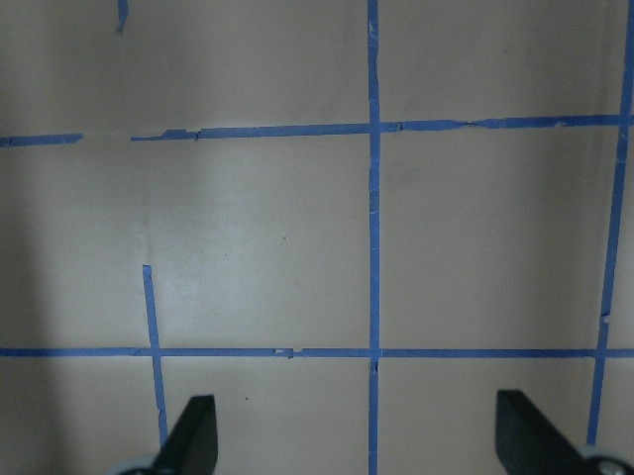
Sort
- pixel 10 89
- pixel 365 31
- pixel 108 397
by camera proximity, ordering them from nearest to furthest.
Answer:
pixel 365 31, pixel 10 89, pixel 108 397

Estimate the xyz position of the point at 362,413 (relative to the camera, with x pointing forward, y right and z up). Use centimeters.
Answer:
(51.7, 4.4, -20.2)

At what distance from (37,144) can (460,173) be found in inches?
17.30

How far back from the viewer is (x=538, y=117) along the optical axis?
0.442 m

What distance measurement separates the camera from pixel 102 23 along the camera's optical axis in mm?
451

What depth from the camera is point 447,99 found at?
44.4cm

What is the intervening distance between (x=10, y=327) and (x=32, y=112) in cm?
24.6

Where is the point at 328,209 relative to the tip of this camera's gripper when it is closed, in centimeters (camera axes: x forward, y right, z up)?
(31.4, -0.5, 8.6)

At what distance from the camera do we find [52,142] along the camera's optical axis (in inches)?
18.83

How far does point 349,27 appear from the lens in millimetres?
437

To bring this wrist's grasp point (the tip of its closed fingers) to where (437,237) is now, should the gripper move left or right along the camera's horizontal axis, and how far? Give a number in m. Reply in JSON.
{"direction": "right", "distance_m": 0.107}

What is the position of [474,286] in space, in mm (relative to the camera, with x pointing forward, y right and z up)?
(479, 158, -55)

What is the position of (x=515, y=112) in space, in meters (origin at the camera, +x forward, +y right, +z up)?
(0.443, 0.186, 0.118)

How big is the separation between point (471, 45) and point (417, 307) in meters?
0.266

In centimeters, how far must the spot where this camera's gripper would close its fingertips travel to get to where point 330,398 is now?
37.7

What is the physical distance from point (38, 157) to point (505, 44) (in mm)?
486

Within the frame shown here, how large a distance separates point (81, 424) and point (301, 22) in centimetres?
51.7

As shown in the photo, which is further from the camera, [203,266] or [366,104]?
[203,266]

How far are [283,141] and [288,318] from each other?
0.622 feet

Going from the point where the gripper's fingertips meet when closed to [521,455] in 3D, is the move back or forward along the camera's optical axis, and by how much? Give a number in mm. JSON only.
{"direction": "back", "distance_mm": 33}

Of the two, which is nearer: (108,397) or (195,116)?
(195,116)

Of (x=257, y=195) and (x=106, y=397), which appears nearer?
(x=257, y=195)

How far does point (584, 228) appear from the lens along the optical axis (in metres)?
0.460

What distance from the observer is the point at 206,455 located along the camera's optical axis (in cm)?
13.3

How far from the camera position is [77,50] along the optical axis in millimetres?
458

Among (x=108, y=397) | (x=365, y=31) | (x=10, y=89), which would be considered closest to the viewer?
(x=365, y=31)

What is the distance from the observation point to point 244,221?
0.482 metres
